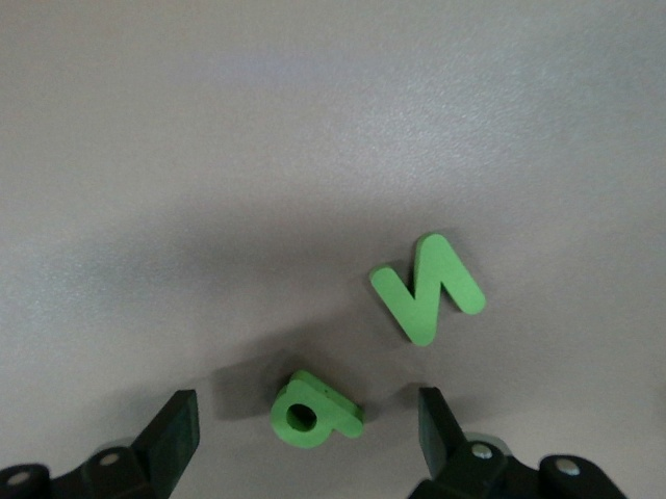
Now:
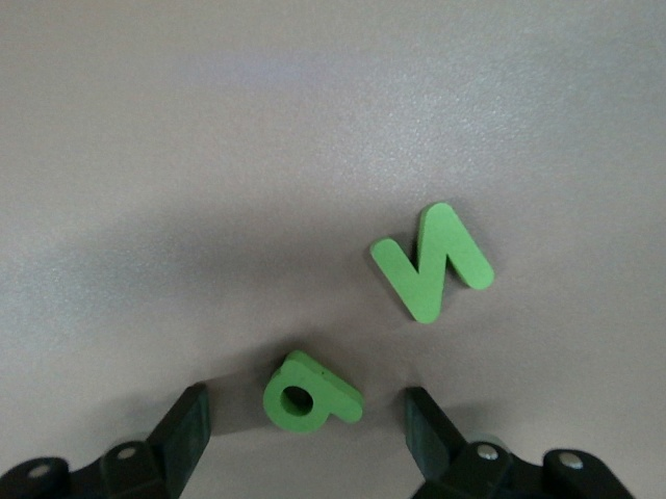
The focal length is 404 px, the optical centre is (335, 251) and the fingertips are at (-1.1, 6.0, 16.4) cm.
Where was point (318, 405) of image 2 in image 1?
[321, 421]
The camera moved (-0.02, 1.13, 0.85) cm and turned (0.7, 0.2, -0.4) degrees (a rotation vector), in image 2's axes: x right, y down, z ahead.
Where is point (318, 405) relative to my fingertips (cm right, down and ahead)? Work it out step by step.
In image 1: (321, 421)
Lens distortion: small
Without the rotation = (321, 421) rotated by (-0.7, -0.2, 0.4) degrees = (318, 427)
Disparity in y = 427 - 405 = 22 px
Pixels from centre = 427 - 251 = 176 px
Depth = (focal length · move down - pixels from centre · move ahead) / disparity = (404 · 1.13 - 176 · 0.85) / 22 = (456.52 - 149.6) / 22 = 306.92 / 22 = 14.0 cm
Right of the camera = (x - centre x) · depth / focal length = (318 - 335) · 14.0 / 404 = -0.6 cm
Down from the camera = (y - centre y) · depth / focal length = (405 - 251) · 14.0 / 404 = 5.3 cm
From the fingertips = (right, down, depth) - fingertips = (-0.6, 5.3, 14.0) - (-1.1, 6.0, 16.4) = (0.5, -0.7, -2.4) cm
Between the fingers? yes
